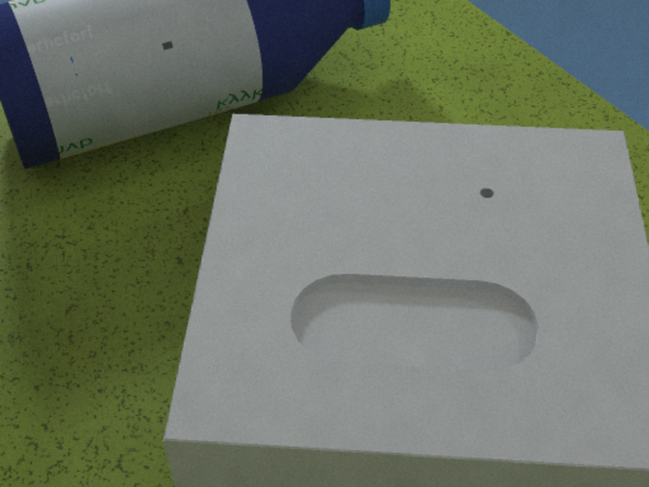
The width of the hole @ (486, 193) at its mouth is 0.5 cm.
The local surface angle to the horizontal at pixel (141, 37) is 43°.
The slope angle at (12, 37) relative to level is 20°.
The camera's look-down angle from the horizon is 48°.
